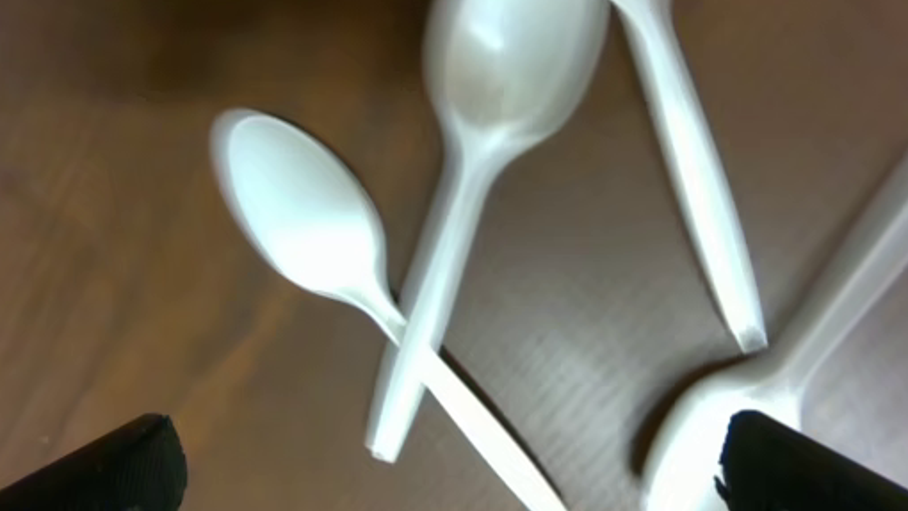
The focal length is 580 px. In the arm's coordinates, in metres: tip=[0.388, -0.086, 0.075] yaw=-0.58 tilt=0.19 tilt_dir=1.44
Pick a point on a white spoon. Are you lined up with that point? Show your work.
White spoon: at (515, 31)
Going straight down, the gripper lands at: (466, 292)
Offset right in the picture ≈ 0.012 m
Offset up in the picture ≈ 0.075 m
Picture right, in the arm's axes = (cos(yaw), sin(yaw)) = (cos(-0.58), sin(-0.58)) = (0.836, -0.548)
Picture up, in the arm's axes = (-sin(yaw), cos(yaw)) = (0.548, 0.836)
Move = offset right * picture right + offset up * picture up = 0.012 * (0.836, -0.548) + 0.075 * (0.548, 0.836) = (0.051, 0.056) m
Target = tip + move = (0.388, -0.086) + (0.051, 0.056) = (0.439, -0.030) m
Distance to move = sqrt(0.051^2 + 0.056^2) = 0.076 m
Lined up (within 0.02 m)? 0.076 >= 0.02, so no
